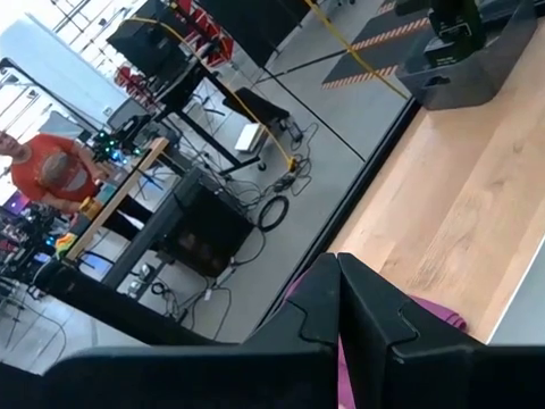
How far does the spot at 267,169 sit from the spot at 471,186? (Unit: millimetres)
2742 millimetres
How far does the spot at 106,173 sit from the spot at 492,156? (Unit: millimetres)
2628 millimetres
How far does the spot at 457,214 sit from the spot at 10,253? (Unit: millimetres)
3110 millimetres
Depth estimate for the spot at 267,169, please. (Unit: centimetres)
314.4 centimetres
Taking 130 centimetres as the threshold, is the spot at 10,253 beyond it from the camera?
yes
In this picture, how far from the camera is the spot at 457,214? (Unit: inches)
16.6 inches
